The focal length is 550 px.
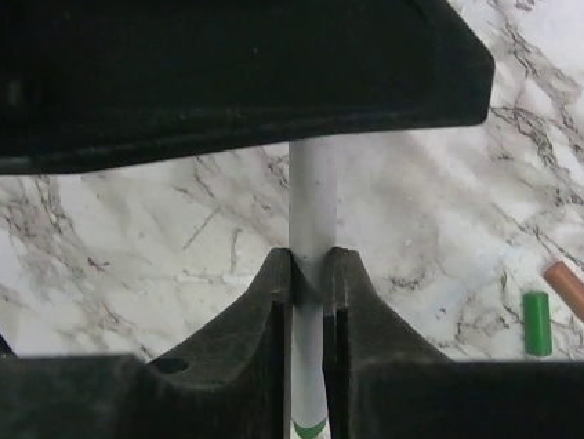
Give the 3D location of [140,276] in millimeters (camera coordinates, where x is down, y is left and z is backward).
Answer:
(33, 87, -323)

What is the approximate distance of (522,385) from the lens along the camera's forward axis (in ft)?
0.108

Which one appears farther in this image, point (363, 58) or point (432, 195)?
point (432, 195)

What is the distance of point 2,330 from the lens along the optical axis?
1.131 ft

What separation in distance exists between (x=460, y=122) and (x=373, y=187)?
0.641 ft

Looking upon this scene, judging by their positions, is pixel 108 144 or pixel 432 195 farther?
pixel 432 195

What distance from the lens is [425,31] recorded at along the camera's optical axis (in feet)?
0.276

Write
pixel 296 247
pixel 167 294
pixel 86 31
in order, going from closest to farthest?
pixel 86 31 → pixel 296 247 → pixel 167 294

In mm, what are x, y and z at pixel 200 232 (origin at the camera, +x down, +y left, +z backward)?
(7, 51, -314)

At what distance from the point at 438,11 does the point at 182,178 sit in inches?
9.83

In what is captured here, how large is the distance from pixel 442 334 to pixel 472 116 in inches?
8.12

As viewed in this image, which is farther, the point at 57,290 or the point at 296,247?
the point at 57,290

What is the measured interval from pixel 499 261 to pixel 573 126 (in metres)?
0.079

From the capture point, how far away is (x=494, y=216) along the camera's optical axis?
27.4cm

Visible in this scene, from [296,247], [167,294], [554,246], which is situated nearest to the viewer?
[296,247]

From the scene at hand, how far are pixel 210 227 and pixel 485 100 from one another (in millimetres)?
234

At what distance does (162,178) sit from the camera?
0.321 m

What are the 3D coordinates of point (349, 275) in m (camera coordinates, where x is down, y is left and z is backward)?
(0.012, -0.013, -0.119)

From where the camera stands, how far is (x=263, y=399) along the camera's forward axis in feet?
0.272

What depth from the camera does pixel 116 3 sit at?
0.078 m

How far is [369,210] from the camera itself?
0.954ft

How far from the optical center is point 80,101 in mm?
83

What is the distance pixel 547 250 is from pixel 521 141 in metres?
0.058
